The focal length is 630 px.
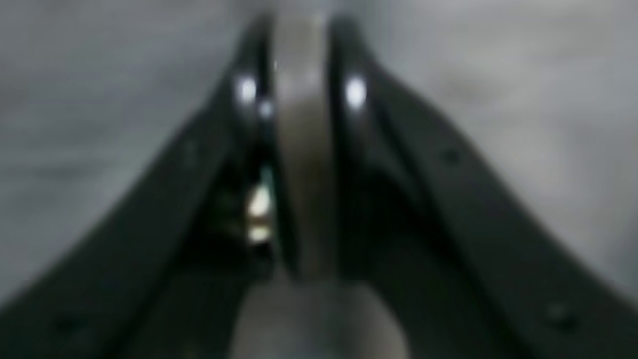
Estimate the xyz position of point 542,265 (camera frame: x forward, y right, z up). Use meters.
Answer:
(0.066, 0.023, -0.009)

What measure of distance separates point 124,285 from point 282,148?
0.119 feet

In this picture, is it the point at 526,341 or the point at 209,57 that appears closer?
the point at 526,341

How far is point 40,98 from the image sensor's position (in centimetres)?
13.1

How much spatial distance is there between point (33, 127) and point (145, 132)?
0.02 m

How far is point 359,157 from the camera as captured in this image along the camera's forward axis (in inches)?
3.57

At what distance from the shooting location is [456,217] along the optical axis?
0.237 ft

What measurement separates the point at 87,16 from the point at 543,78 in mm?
100

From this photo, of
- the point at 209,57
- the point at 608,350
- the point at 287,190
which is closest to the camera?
the point at 608,350

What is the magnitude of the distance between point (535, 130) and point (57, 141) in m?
0.10

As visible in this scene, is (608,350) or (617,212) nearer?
(608,350)

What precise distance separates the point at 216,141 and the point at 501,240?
1.58 inches

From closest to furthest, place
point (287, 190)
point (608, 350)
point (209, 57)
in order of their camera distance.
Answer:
point (608, 350) → point (287, 190) → point (209, 57)

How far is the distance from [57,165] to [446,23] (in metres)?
0.09

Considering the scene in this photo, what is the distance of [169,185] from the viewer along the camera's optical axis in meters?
0.08

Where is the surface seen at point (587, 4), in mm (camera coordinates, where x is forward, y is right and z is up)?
(144, 63, 41)

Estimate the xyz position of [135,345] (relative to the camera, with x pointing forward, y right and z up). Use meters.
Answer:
(0.059, -0.017, -0.015)

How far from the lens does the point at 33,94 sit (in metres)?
0.13

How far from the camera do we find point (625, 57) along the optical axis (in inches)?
5.65

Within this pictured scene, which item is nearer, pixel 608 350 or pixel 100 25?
pixel 608 350

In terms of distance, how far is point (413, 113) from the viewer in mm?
90

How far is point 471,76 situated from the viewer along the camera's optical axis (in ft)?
0.44

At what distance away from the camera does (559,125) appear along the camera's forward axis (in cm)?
13.8
